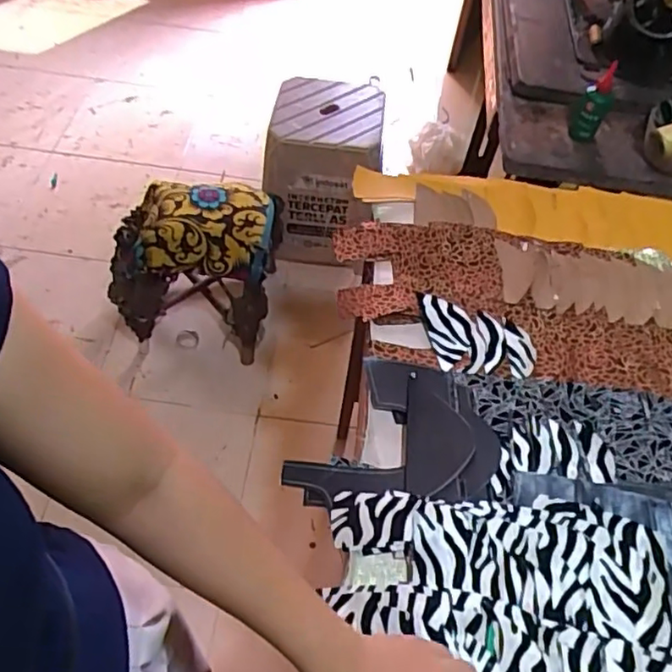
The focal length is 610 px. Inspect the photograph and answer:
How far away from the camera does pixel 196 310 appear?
1.617 metres

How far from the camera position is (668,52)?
101.6 centimetres

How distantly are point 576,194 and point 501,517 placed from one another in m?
0.498

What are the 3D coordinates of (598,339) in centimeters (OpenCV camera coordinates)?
(31.4, 0.5, 73.1)

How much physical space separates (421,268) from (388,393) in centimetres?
19.1

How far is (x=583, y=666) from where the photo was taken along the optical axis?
511mm

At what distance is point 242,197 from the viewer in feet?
4.575

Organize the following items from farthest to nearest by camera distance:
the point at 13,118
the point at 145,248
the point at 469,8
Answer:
the point at 469,8
the point at 13,118
the point at 145,248

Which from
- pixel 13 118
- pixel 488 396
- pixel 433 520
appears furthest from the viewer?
pixel 13 118

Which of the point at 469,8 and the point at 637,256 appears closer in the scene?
the point at 637,256

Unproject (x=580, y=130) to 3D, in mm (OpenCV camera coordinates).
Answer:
(389, -327, 974)

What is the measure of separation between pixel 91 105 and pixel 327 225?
1152 millimetres

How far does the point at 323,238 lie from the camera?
1.687 metres

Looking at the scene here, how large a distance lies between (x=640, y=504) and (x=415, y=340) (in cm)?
28.5

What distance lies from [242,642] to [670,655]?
893 millimetres

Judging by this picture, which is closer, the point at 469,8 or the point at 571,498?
the point at 571,498

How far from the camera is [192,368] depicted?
1.596m

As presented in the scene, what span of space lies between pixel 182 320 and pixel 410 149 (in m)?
1.005

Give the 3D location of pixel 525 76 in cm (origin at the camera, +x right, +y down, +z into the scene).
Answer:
(33.1, -45.4, 107.1)

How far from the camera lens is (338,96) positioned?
5.183 feet

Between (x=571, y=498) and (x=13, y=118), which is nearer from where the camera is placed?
(x=571, y=498)

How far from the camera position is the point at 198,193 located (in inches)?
54.65

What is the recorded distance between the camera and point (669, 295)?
0.773 metres
